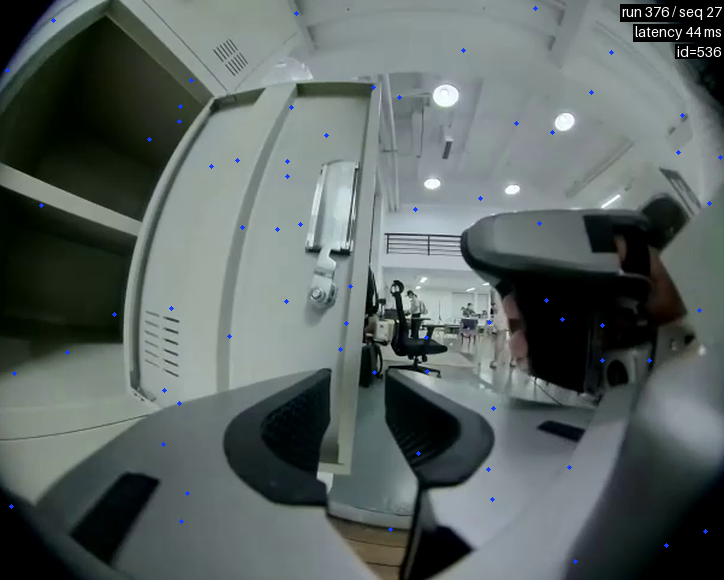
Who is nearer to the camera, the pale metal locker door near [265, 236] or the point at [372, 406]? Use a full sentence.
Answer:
Out of the pale metal locker door near [265, 236] and the point at [372, 406], closest to the camera is the pale metal locker door near [265, 236].
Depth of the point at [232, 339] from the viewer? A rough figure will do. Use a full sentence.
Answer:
The distance from the camera to the point at [232, 339] comes out to 14 cm.
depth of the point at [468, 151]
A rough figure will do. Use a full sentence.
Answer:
Measured from the camera, the point at [468, 151] is 363 cm away.
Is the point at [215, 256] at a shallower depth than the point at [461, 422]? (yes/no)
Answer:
No
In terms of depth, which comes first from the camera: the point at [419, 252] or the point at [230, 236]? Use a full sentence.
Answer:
From the camera's viewpoint, the closer of the point at [419, 252] and the point at [230, 236] is the point at [230, 236].
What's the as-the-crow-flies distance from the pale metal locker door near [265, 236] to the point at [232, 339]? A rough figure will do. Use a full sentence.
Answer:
Measured point to point, the pale metal locker door near [265, 236] and the point at [232, 339] are 10 cm apart.
